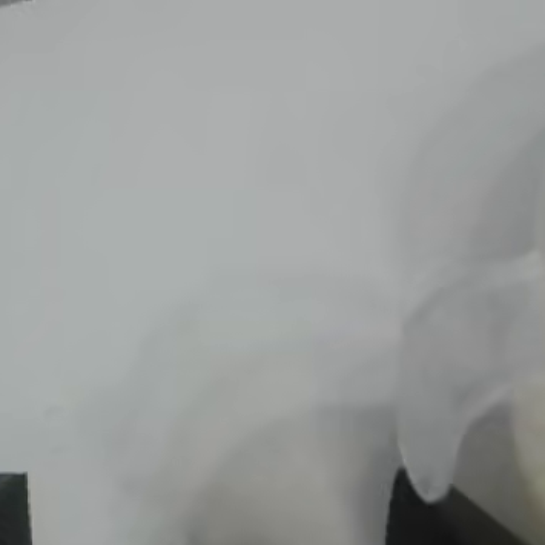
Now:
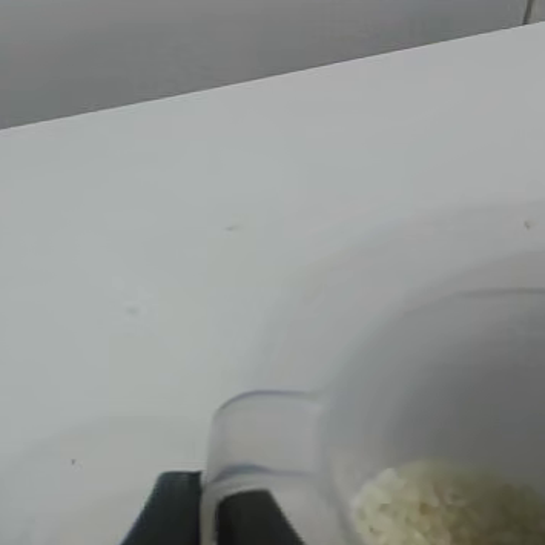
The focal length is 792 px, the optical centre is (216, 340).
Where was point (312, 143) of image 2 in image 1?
out of view
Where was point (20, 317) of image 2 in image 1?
[183, 155]
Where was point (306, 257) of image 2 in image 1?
[474, 86]
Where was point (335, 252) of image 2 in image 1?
[506, 80]
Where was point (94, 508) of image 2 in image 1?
[265, 322]
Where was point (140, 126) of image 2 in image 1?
out of view
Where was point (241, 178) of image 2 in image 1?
[401, 13]
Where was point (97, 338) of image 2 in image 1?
[259, 171]
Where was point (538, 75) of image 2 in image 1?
out of view
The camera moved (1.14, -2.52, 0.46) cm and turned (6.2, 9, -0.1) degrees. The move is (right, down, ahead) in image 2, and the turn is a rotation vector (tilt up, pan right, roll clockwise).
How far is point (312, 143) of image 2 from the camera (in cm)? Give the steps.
Match in image 1: out of view, so can't triangulate
Estimated depth ~ 33.0 cm
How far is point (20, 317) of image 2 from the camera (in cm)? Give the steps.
Match in image 1: (183, 155)
Lens distortion: small
With the camera's turn undone = (183, 155) rotated by (-6.2, -9, 0.1) degrees = (59, 241)
Parallax in y = 241 - 317 = -76 px
Pixels from centre = 241 - 340 = -99 px
Depth = (focal length * move down - pixels from centre * move ahead) / parallax = (792 * (-2.52) - (-99) * 0.46) / (-76) = (-1995.84 - (-45.54)) / (-76) = -1950.3 / (-76) = 25.7 cm
